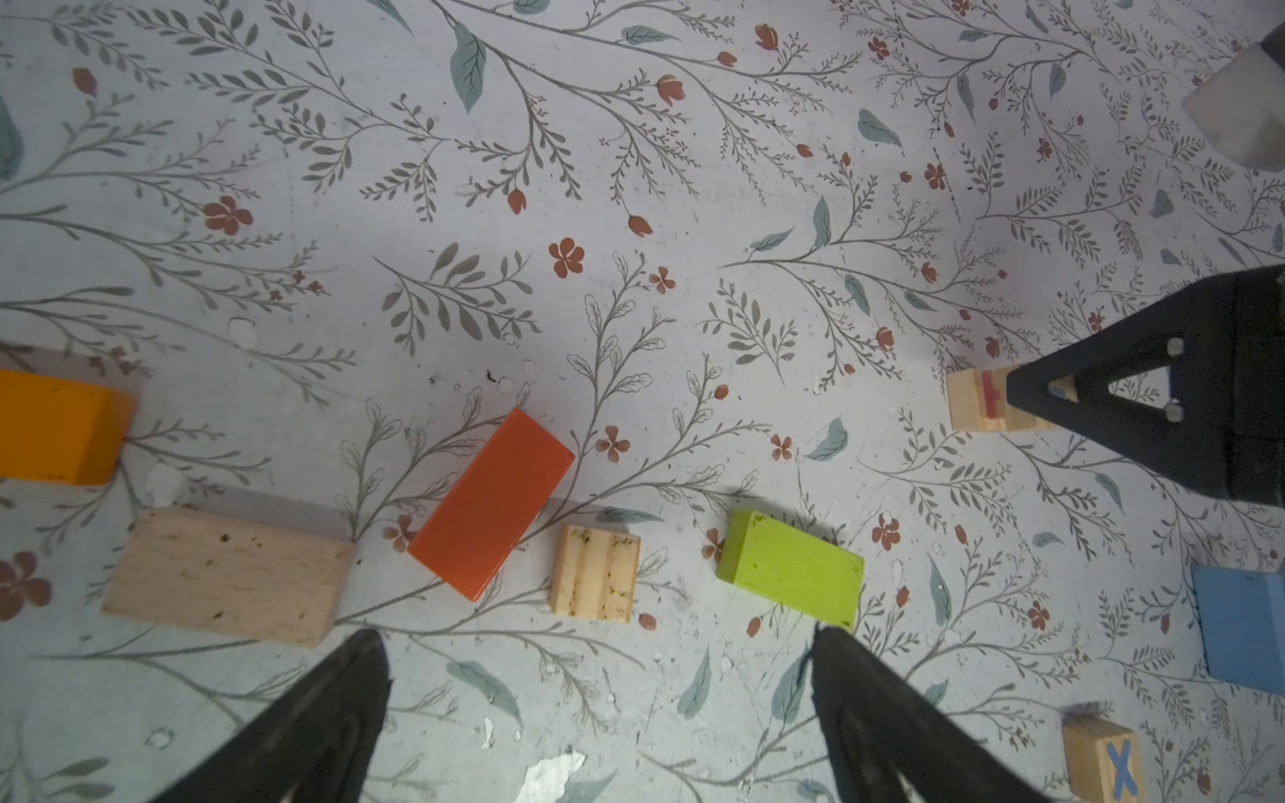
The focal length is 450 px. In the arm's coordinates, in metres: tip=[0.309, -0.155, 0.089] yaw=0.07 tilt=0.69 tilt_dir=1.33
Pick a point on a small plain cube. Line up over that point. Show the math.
Small plain cube: pixel (596, 581)
Going straight down, the gripper lands at: (549, 582)
Gap right in the picture ≈ 0.017 m
Gap up in the picture ≈ 0.001 m
Picture right, in the arm's axes = (cos(yaw), sin(yaw)) = (cos(0.07), sin(0.07)) = (0.998, 0.070)
Picture up, in the arm's axes = (-sin(yaw), cos(yaw)) = (-0.070, 0.998)
Move = gap right × picture right + gap up × picture up = 0.017 × (0.998, 0.070) + 0.001 × (-0.070, 0.998) = (0.017, 0.002) m
New position = tip + move = (0.309, -0.155) + (0.017, 0.002) = (0.326, -0.153) m
Length of the move = √(0.017² + 0.002²) = 0.017 m
Lined up before the move (within 0.02 m)? 0.017 < 0.02, so yes
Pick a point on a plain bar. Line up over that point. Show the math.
Plain bar: pixel (229, 574)
Going straight down, the gripper lands at: (549, 582)
Gap right in the picture ≈ -0.100 m
Gap up in the picture ≈ 0.008 m
Picture right, in the arm's axes = (cos(yaw), sin(yaw)) = (cos(0.07), sin(0.07)) = (0.998, 0.070)
Picture up, in the arm's axes = (-sin(yaw), cos(yaw)) = (-0.070, 0.998)
Move = gap right × picture right + gap up × picture up = -0.100 × (0.998, 0.070) + 0.008 × (-0.070, 0.998) = (-0.100, 0.001) m
New position = tip + move = (0.309, -0.155) + (-0.100, 0.001) = (0.209, -0.154) m
Length of the move = √((-0.100)² + 0.001²) = 0.100 m
Lined up before the move (within 0.02 m)? 0.100 ≥ 0.02, so no
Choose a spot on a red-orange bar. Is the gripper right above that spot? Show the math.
Red-orange bar: pixel (494, 502)
Going straight down, the gripper lands at: (549, 582)
Gap right in the picture ≈ -0.021 m
Gap up in the picture ≈ 0.028 m
Picture right, in the arm's axes = (cos(yaw), sin(yaw)) = (cos(0.07), sin(0.07)) = (0.998, 0.070)
Picture up, in the arm's axes = (-sin(yaw), cos(yaw)) = (-0.070, 0.998)
Move = gap right × picture right + gap up × picture up = -0.021 × (0.998, 0.070) + 0.028 × (-0.070, 0.998) = (-0.023, 0.026) m
New position = tip + move = (0.309, -0.155) + (-0.023, 0.026) = (0.286, -0.129) m
Length of the move = √((-0.023)² + 0.026²) = 0.035 m
Lined up (within 0.02 m)? 0.035 ≥ 0.02, so no
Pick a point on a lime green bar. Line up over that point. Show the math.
Lime green bar: pixel (792, 566)
Going straight down, the gripper lands at: (549, 582)
Gap right in the picture ≈ 0.101 m
Gap up in the picture ≈ 0.002 m
Picture right, in the arm's axes = (cos(yaw), sin(yaw)) = (cos(0.07), sin(0.07)) = (0.998, 0.070)
Picture up, in the arm's axes = (-sin(yaw), cos(yaw)) = (-0.070, 0.998)
Move = gap right × picture right + gap up × picture up = 0.101 × (0.998, 0.070) + 0.002 × (-0.070, 0.998) = (0.101, 0.009) m
New position = tip + move = (0.309, -0.155) + (0.101, 0.009) = (0.410, -0.146) m
Length of the move = √(0.101² + 0.009²) = 0.101 m
Lined up before the move (within 0.02 m)? 0.101 ≥ 0.02, so no
